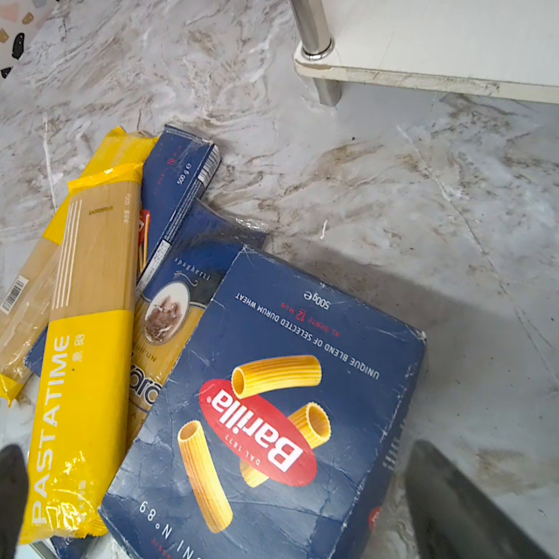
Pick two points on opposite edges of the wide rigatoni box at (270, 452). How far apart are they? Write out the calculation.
Physical span ≈ 14.9 cm
Opposite edges: (159, 396), (378, 508)
Span in pixels = √((378 - 159)² + (508 - 396)²) = 246 px
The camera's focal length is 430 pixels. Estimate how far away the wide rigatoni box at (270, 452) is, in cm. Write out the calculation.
Distance = focal length × physical span / span in pixels = 430 × 14.9 / 246 = 26.0 cm
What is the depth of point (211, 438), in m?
0.284
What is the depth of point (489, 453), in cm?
27.8
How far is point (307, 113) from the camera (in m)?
0.458
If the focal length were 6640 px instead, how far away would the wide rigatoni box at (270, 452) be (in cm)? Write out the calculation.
Distance = focal length × physical span / span in pixels = 6640 × 14.9 / 246 = 402.2 cm
